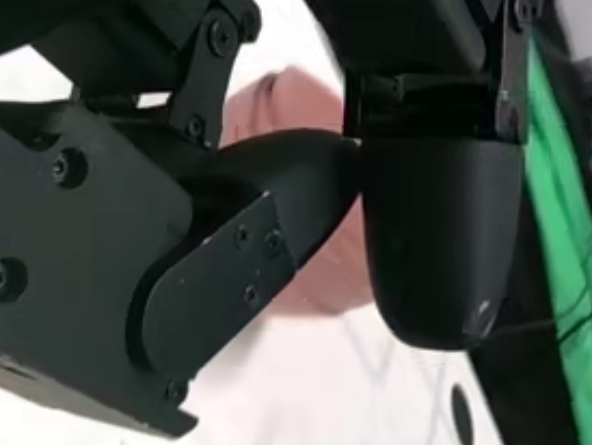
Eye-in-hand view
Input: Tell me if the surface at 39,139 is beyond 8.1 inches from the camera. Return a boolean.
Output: False
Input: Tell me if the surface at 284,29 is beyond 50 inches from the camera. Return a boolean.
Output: False
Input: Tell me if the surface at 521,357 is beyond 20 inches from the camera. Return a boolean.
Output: True
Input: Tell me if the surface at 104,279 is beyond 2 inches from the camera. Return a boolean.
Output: True
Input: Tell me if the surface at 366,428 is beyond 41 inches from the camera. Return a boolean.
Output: False
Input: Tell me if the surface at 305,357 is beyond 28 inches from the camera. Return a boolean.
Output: False
